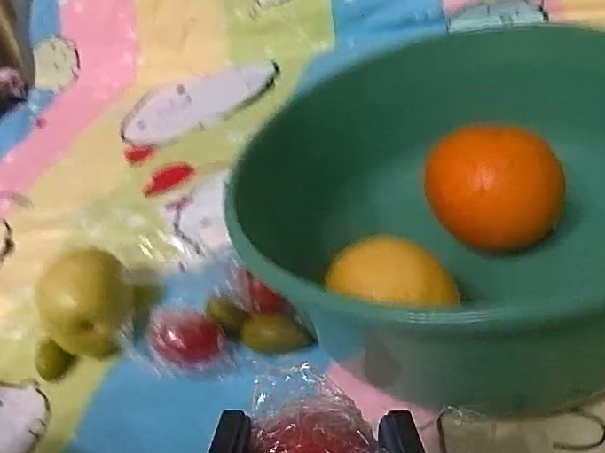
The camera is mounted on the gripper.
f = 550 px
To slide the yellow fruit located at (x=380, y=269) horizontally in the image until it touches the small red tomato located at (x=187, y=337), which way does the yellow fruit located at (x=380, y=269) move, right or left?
left
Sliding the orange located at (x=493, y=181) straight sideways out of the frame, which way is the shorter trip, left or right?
right
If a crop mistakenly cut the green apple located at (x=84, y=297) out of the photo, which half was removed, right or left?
left
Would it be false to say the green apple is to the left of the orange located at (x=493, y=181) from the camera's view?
no
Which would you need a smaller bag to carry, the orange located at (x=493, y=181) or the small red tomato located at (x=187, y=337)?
the small red tomato
